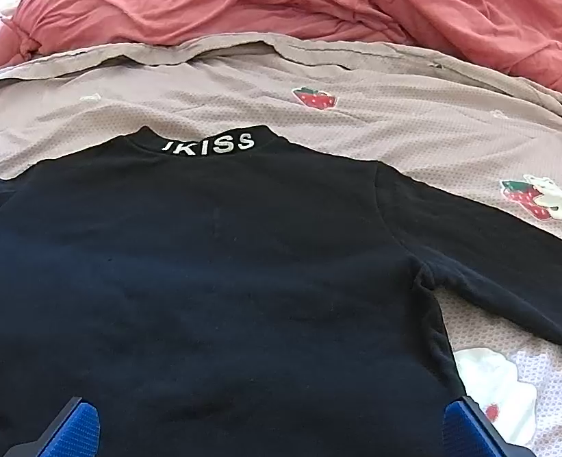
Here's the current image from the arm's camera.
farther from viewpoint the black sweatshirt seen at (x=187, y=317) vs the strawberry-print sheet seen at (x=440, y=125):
The strawberry-print sheet
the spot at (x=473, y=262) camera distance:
32.5 cm
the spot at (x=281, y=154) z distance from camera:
42.3 cm
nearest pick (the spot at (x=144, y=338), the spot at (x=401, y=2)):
The spot at (x=144, y=338)
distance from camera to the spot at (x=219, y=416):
22.3 cm
